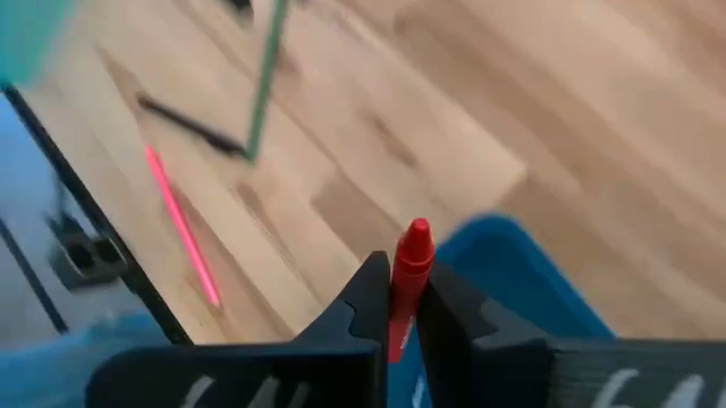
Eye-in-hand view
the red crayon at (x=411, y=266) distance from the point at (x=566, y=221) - 8 inches
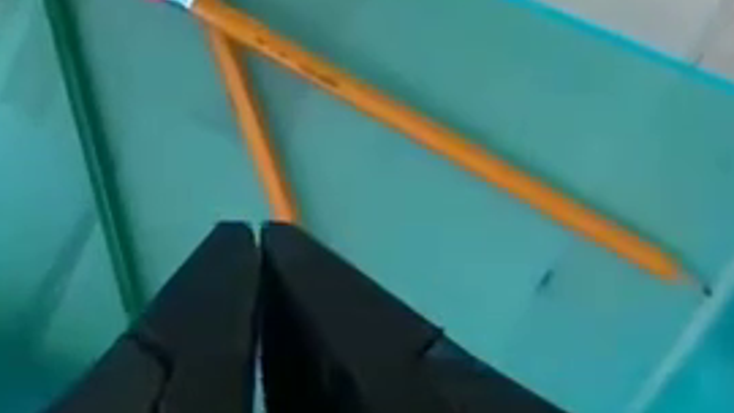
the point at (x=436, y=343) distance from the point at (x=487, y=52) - 8 inches
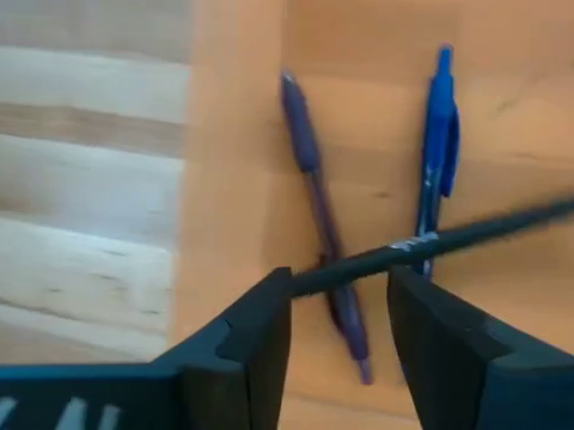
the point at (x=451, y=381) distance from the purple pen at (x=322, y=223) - 4 inches
